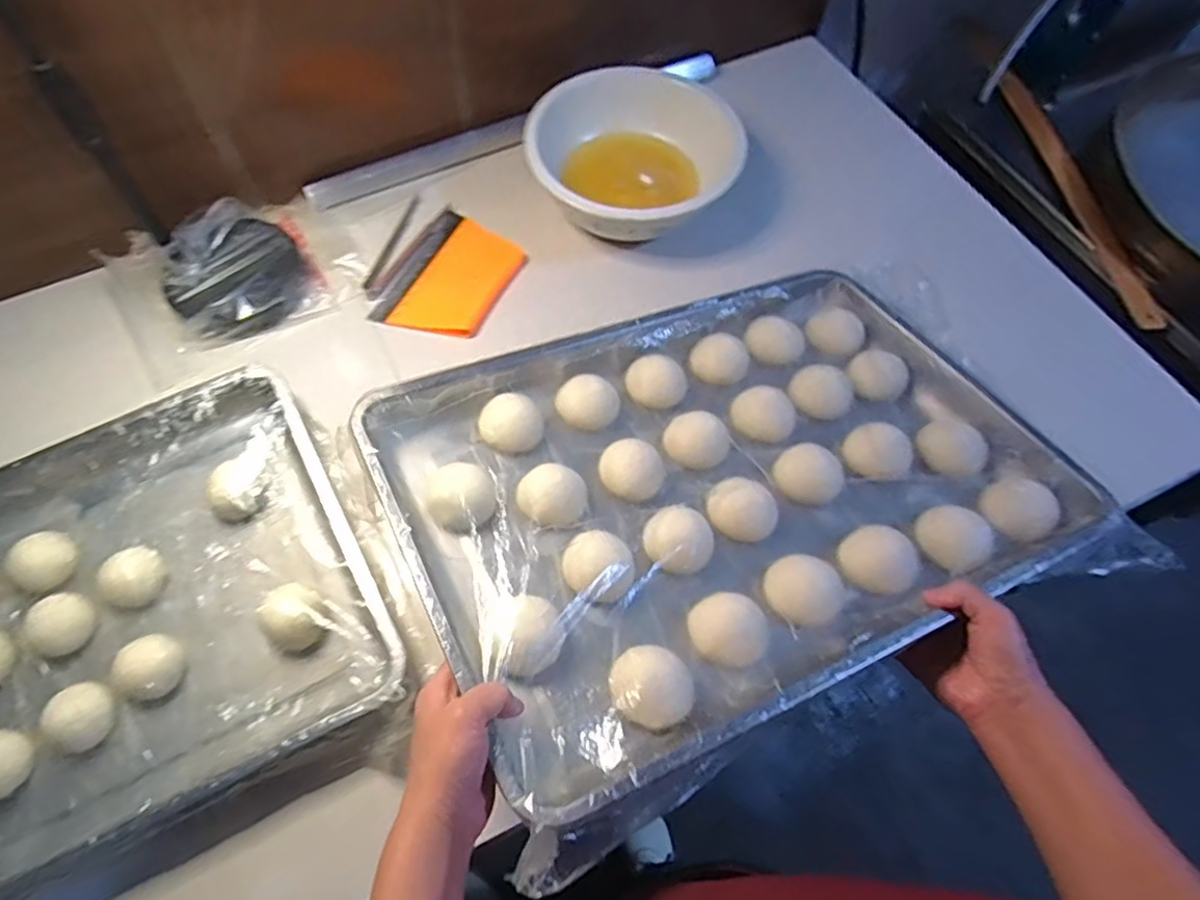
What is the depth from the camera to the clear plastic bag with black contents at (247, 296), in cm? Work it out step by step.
Opposite edges: (124, 324), (344, 230)
True size across the line of sight: about 28.7 cm
Size in the image = sqrt((344 - 124)^2 + (324 - 230)^2) = 239 px
Focal length: about 630 px
Depth = focal length * true size / size in the image = 630 * 28.7 / 239 = 75.7 cm
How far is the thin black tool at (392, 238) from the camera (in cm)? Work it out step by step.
Opposite edges: (419, 196), (364, 291)
True size across the line of sight: about 14.0 cm
Size in the image = sqrt((419 - 364)^2 + (291 - 196)^2) = 110 px
Depth = focal length * true size / size in the image = 630 * 14.0 / 110 = 80.2 cm
